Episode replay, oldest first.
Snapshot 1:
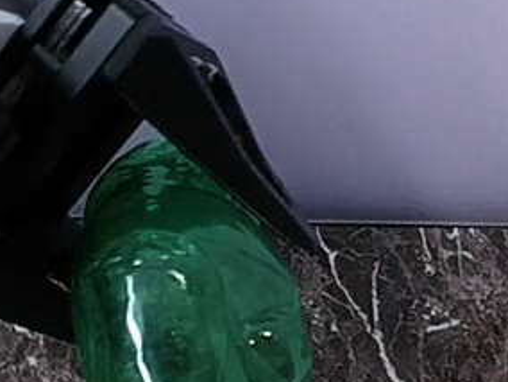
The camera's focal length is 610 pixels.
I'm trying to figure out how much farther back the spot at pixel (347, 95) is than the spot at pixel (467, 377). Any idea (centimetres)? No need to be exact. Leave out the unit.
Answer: 8
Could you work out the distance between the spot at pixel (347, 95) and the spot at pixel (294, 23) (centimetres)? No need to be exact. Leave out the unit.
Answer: 10
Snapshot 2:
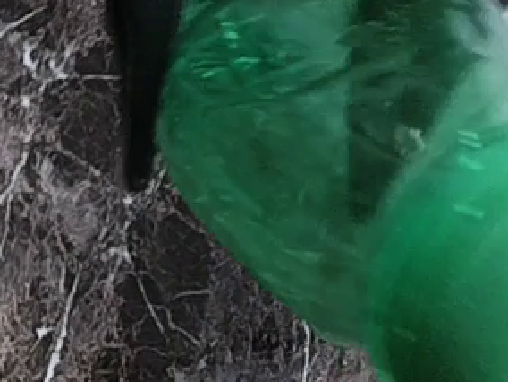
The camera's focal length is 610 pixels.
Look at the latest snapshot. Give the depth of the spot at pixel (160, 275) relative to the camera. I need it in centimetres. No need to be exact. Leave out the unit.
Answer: 44
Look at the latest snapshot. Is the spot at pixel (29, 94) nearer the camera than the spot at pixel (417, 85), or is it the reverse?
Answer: spot at pixel (417, 85)
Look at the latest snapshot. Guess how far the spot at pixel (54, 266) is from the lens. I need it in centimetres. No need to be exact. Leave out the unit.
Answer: 38
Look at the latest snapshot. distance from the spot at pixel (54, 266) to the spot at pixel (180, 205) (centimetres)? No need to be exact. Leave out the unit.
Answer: 13
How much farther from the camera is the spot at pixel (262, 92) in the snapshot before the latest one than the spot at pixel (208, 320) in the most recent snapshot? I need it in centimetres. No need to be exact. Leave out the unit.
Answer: 11
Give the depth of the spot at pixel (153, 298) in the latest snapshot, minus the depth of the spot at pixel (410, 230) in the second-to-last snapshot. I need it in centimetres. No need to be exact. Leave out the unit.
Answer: -21
